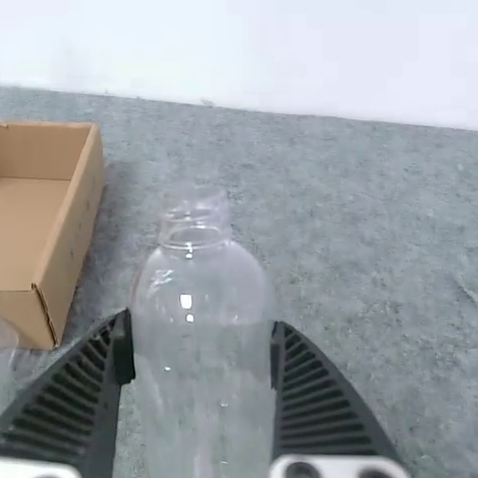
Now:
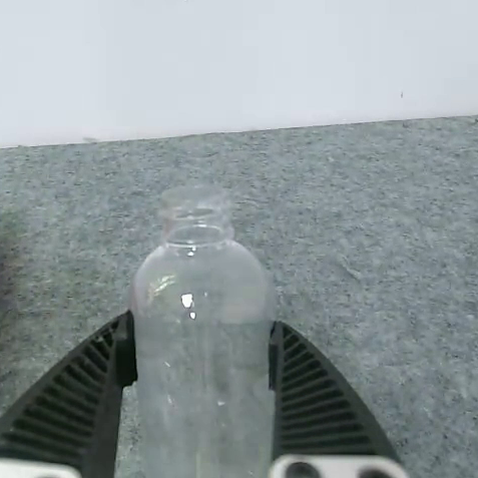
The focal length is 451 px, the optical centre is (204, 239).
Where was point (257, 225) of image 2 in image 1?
[369, 222]
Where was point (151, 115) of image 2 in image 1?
[273, 88]
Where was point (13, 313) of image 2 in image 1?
[117, 260]
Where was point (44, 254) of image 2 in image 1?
[151, 208]
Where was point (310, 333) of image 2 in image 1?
[414, 346]
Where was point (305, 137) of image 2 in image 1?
[435, 138]
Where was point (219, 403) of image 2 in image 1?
moved
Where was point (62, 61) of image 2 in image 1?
[199, 18]
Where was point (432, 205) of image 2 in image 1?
out of view
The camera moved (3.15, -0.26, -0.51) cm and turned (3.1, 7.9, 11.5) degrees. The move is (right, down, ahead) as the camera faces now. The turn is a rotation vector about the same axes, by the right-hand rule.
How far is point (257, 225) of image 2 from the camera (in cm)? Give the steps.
Match in image 1: (369, 222)
Lens distortion: small
Without the rotation = (369, 222) rotated by (-3.1, -7.9, -11.5) degrees = (298, 221)
Shift in x = 298 − 257 = 41 px
Pixels from centre = 298 − 204 = 94 px
Depth = (focal length × move right − pixels from centre × move ahead) ÷ shift = (451 × 3.15 − 94 × (-0.51)) ÷ 41 = (1420.65 − (-47.94)) ÷ 41 = 1468.59 ÷ 41 = 35.8 cm
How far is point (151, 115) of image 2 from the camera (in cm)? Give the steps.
Match in image 1: (273, 88)
Lens distortion: small
Without the rotation = (273, 88) rotated by (-3.1, -7.9, -11.5) degrees = (182, 111)
Shift in x = 182 − 151 = 31 px
Pixels from centre = 182 − 204 = -22 px
Depth = (focal length × move right − pixels from centre × move ahead) ÷ shift = (451 × 3.15 − (-22) × (-0.51)) ÷ 31 = (1420.65 − 11.22) ÷ 31 = 1409.43 ÷ 31 = 45.5 cm
